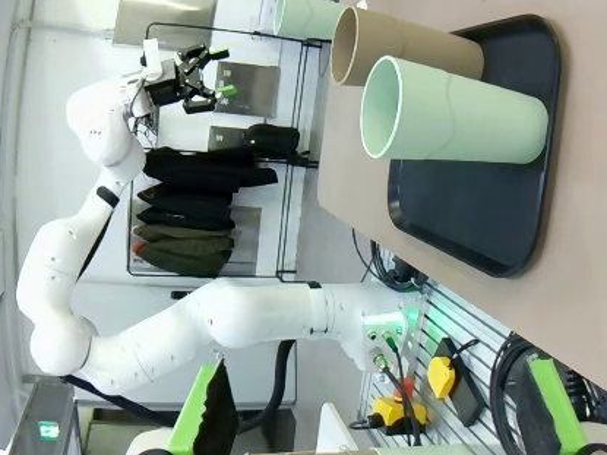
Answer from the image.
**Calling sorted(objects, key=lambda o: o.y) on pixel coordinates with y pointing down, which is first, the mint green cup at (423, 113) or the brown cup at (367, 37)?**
the brown cup

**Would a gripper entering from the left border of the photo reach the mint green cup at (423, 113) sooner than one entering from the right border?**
no

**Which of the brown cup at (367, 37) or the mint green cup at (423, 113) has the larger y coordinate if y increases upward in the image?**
the brown cup

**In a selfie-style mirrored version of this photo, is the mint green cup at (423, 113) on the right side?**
no

